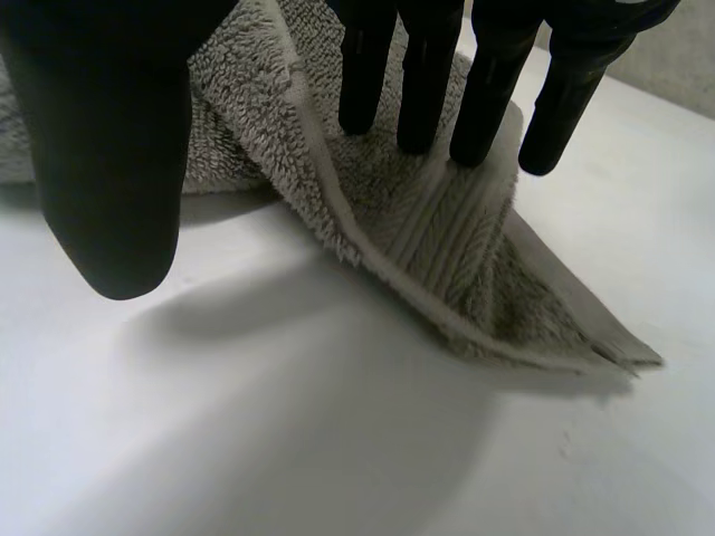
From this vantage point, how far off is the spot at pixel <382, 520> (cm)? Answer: 10.0 centimeters from the camera.
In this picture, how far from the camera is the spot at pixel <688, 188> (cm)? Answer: About 30.0 centimeters.
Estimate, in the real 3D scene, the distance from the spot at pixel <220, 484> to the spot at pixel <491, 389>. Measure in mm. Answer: approx 81 millimeters
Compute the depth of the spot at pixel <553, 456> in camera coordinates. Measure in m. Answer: The spot at pixel <553, 456> sits about 0.122 meters away.
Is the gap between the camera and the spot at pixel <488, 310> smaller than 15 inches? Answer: yes
